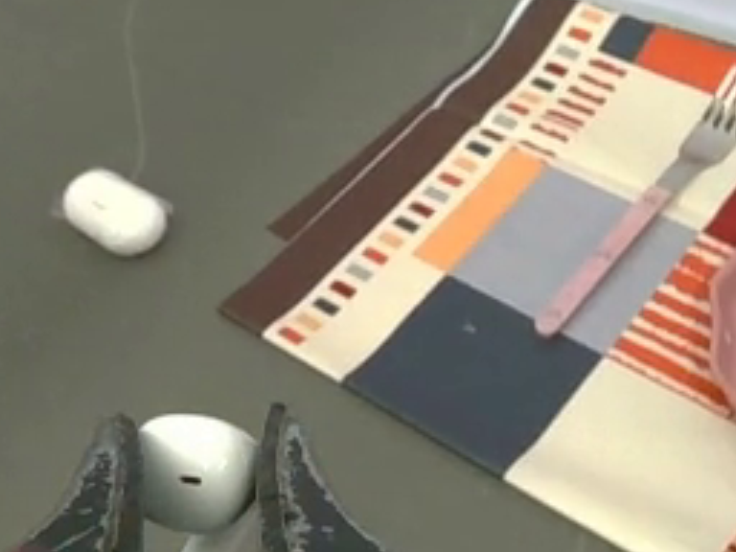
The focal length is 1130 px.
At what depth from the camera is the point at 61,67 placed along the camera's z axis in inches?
29.19

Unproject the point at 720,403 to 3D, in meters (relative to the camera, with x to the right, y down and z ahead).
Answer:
(0.160, 0.059, 0.536)

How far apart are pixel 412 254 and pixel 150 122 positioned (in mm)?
200

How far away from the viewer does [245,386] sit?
21.93 inches

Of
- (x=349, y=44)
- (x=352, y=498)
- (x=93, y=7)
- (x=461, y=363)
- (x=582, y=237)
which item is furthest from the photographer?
(x=93, y=7)

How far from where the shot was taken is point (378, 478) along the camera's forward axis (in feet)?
1.70

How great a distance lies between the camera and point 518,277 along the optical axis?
0.59 metres

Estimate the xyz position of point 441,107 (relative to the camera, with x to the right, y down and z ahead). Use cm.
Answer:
(4.2, -10.1, 68.7)

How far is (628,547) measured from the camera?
1.598ft

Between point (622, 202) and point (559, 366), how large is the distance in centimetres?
11.7

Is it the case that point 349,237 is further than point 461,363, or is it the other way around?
point 349,237

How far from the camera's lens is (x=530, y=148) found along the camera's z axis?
2.159ft

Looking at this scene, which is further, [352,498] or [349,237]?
[349,237]

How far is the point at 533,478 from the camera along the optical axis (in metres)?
0.51

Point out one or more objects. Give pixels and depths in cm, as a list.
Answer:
- stemmed white earbud [194, 484]: 11.5 cm

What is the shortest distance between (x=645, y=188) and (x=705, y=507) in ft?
0.64

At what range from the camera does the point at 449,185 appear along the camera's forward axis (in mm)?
642

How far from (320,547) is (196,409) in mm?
461
